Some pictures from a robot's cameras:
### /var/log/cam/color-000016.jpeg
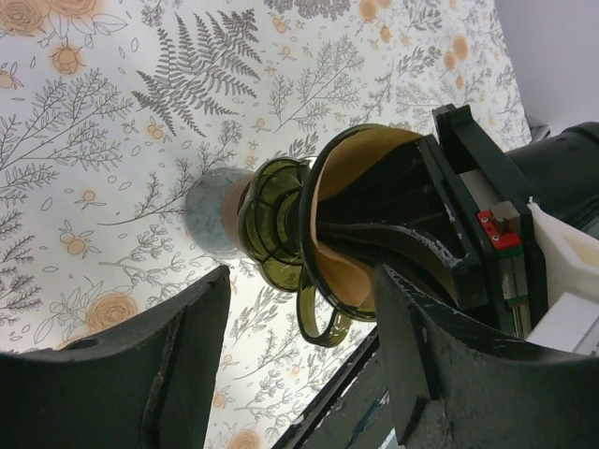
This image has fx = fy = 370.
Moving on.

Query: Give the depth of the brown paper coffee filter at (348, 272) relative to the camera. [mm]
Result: 185 millimetres
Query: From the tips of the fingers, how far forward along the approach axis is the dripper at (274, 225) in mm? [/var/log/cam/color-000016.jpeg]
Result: 61 millimetres
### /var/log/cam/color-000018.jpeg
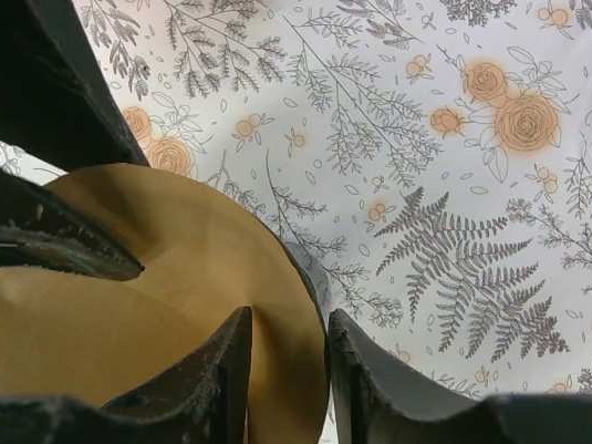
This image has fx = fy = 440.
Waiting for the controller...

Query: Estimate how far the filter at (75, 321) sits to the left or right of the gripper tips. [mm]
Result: left 70 millimetres
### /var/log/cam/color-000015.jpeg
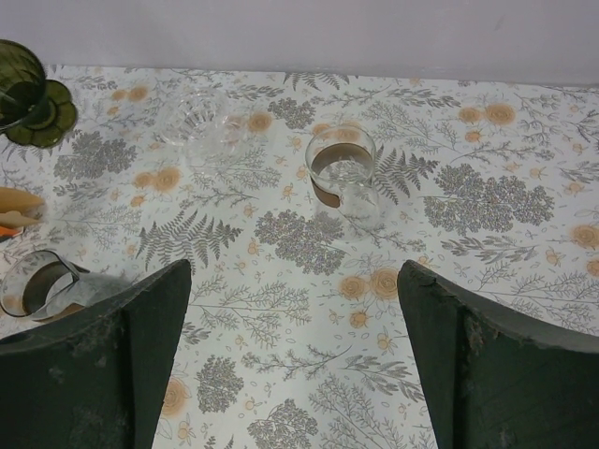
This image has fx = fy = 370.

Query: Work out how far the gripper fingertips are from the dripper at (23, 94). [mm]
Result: 431 millimetres
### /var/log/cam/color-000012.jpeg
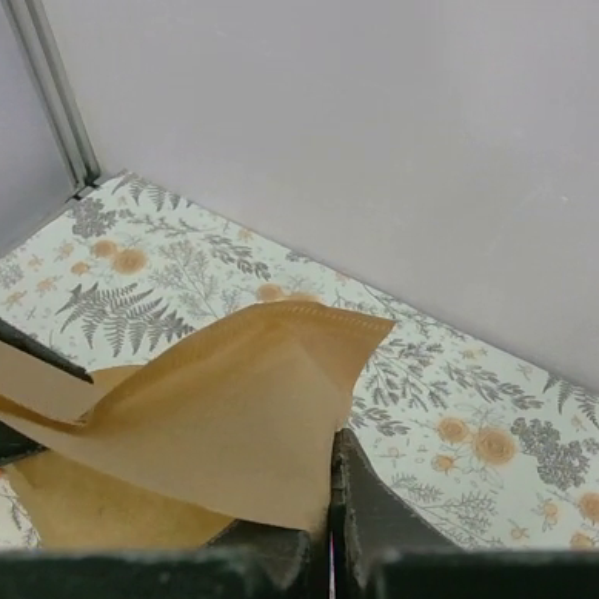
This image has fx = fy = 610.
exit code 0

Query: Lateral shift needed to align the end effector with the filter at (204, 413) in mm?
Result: left 27 millimetres
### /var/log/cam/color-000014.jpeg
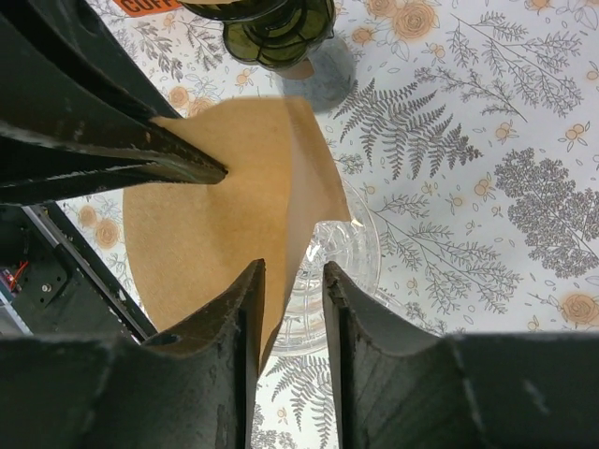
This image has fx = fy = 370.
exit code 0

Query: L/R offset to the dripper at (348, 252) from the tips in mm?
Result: right 59 millimetres
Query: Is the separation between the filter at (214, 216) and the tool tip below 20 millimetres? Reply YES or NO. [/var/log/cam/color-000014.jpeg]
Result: NO
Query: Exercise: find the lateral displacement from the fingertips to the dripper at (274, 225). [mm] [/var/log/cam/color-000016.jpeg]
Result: left 16 millimetres
